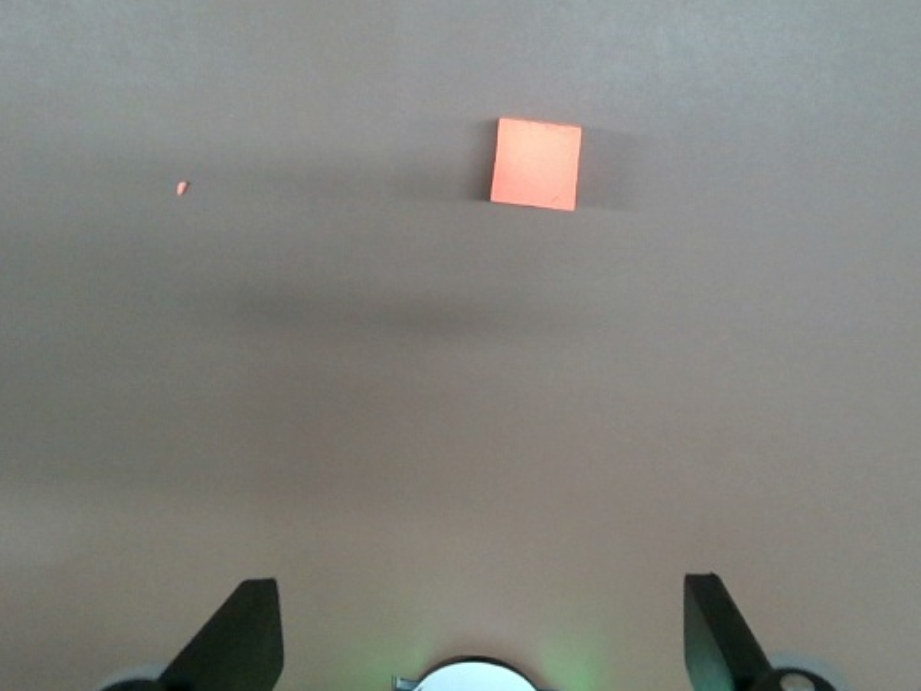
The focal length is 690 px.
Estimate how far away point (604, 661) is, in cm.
71.4
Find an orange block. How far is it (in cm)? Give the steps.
Position in the image: (537, 155)
Endpoints: (532, 207), (541, 122)
Size in pixels = √((541 - 532)² + (207 - 122)²) = 85 px
True size ≈ 6.1 cm
Distance from the camera = focal length · true size / size in pixels = 690 · 6.1 / 85 = 49.5 cm
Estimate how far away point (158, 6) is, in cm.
52.2
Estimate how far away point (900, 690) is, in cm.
70.9
